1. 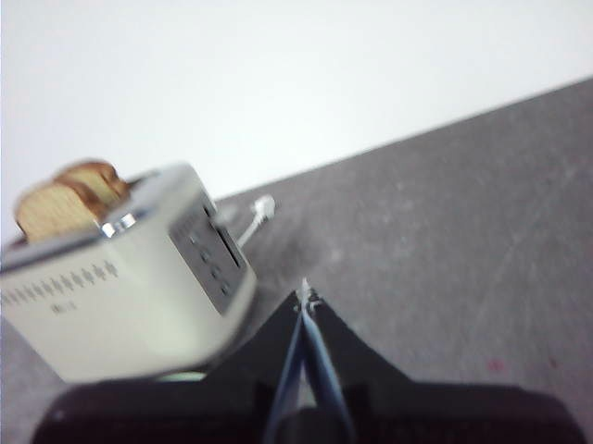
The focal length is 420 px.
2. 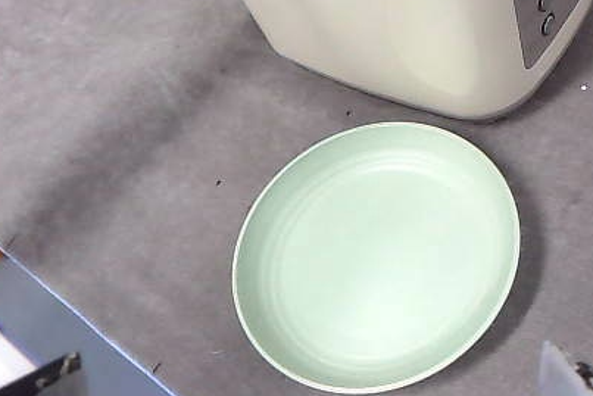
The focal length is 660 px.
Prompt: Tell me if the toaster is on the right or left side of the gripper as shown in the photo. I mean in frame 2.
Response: right

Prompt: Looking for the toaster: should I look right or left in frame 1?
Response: left

